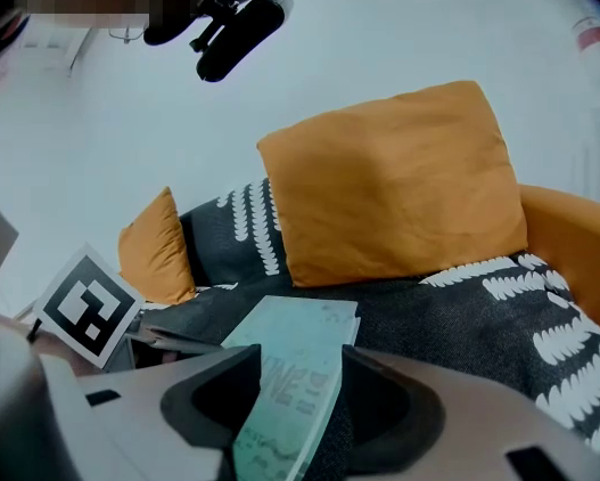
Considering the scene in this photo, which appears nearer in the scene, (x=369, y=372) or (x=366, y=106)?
(x=369, y=372)

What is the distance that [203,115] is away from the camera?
1.566 feet

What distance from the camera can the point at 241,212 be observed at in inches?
19.08

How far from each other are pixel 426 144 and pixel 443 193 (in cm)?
8.2

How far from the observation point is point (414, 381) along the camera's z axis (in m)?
0.044

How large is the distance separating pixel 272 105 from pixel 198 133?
0.278 meters

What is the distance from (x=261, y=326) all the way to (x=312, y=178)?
25.4cm

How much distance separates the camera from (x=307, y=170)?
301mm

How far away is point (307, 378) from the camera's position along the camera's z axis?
0.416 ft

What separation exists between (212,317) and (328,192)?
13.55 inches

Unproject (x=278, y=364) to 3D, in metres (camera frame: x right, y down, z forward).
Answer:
(-0.023, 0.127, 0.151)

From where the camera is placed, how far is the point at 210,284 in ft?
1.830

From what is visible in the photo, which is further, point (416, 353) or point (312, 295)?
point (312, 295)

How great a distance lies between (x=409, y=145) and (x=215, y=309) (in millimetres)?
495

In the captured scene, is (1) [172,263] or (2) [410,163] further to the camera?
(1) [172,263]

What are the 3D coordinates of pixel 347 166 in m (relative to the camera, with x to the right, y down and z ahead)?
(0.078, -0.122, 0.270)

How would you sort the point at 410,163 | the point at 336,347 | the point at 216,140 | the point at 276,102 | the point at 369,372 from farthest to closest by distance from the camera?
1. the point at 216,140
2. the point at 276,102
3. the point at 410,163
4. the point at 336,347
5. the point at 369,372

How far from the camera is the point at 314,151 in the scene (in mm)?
296

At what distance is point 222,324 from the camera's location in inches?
11.56

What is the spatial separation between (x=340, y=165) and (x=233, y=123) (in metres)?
0.406

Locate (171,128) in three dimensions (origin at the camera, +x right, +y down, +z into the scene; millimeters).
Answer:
(-486, -439, 516)

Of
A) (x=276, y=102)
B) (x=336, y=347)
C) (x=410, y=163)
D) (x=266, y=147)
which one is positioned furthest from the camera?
(x=276, y=102)

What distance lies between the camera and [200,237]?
533 mm
